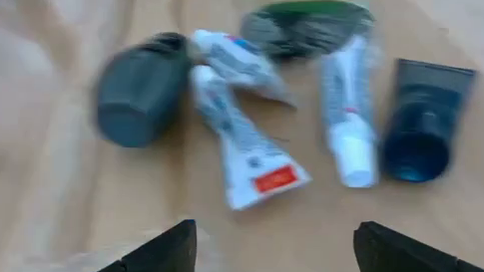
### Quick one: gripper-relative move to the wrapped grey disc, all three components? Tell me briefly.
That's 3.7 centimetres right, 7.8 centimetres up and 16.9 centimetres forward.

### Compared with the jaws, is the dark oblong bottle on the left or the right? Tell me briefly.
Left for the dark oblong bottle.

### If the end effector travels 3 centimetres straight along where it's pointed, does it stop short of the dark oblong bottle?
yes

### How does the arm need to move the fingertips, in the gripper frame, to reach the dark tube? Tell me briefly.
6.8 centimetres right, 2.9 centimetres up and 4.6 centimetres forward, relative to the hand.

